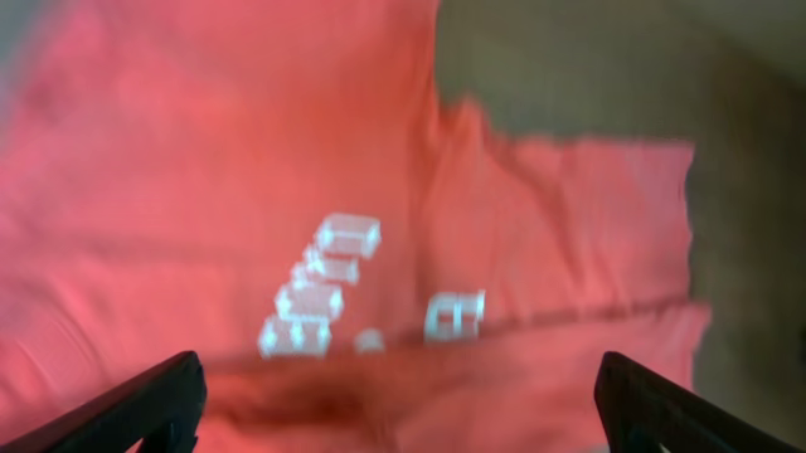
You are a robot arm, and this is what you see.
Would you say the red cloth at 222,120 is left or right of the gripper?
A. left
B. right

A.

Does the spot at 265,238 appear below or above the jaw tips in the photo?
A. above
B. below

A.

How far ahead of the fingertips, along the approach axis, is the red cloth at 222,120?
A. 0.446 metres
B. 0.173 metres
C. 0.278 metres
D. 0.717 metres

B.

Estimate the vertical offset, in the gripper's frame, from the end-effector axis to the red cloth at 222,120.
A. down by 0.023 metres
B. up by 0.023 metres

B.

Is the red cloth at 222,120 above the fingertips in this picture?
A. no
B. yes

B.

